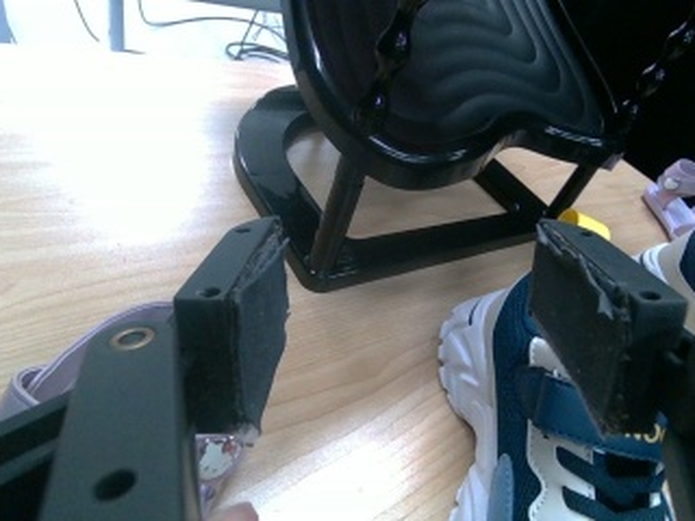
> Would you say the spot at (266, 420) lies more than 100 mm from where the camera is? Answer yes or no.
Yes.
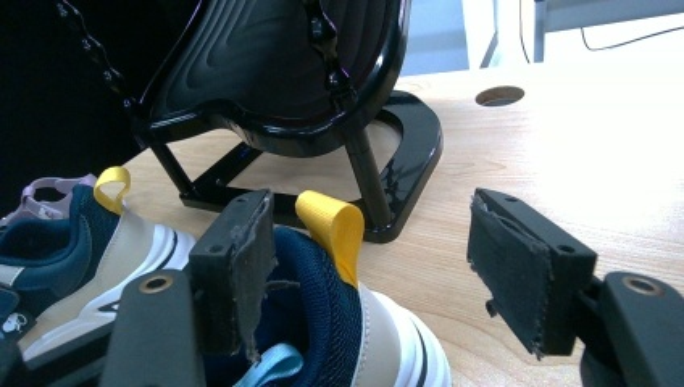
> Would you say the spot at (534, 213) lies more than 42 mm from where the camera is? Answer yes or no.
Yes.
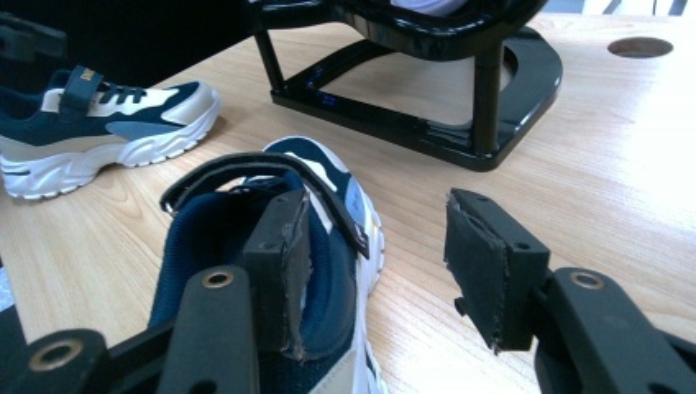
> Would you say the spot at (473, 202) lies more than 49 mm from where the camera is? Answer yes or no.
Yes.
